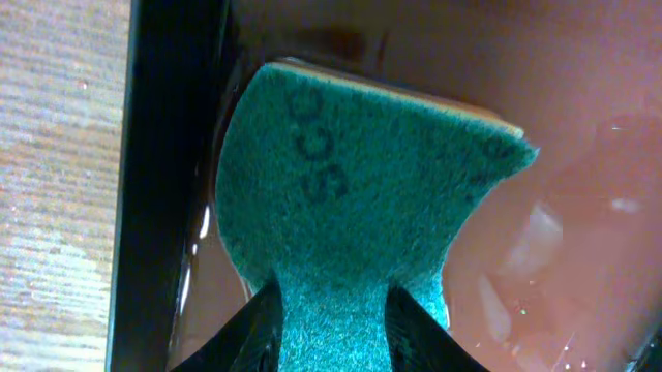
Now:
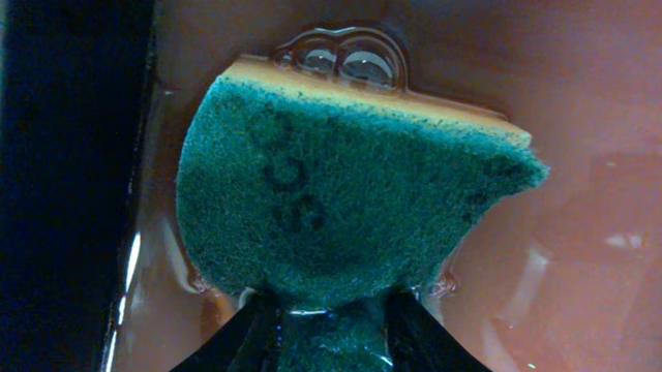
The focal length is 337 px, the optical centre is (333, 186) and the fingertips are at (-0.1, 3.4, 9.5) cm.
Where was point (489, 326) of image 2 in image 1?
[486, 280]
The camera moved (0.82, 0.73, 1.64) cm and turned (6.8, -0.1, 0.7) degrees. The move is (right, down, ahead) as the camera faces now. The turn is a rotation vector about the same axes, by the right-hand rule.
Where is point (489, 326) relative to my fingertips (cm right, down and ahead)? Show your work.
Same point in image 1: (486, 280)
Lens distortion: small
Corrected for the turn = (486, 280) rotated by (-6.8, 0.1, -0.7) degrees = (495, 323)
Parallax in x = 495 - 489 = 6 px, too small to triangulate
Depth by eye ≈ 10.4 cm
Right of the camera = (x - centre x) * depth / focal length = (489 - 333) * 10.4 / 337 = 4.8 cm
Down from the camera = (y - centre y) * depth / focal length = (326 - 186) * 10.4 / 337 = 4.3 cm
Offset = (right, down, depth) - fingertips = (4.8, 4.3, 10.4) - (-0.1, 3.4, 9.5) = (4.9, 0.9, 0.9) cm
Between the fingers? maybe
